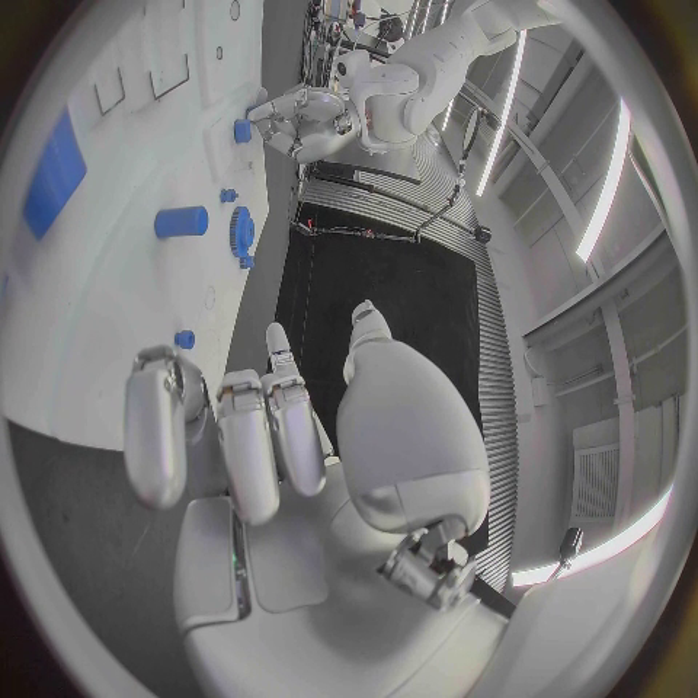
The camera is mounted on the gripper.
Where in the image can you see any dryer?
I don't see the dryer anywhere in the frame.
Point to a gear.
[243, 234]
